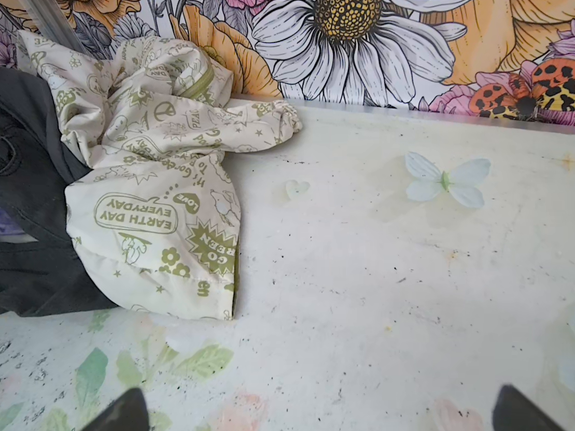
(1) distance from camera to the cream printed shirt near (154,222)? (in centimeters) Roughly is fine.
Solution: 35 cm.
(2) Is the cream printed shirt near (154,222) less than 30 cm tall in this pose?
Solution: Yes.
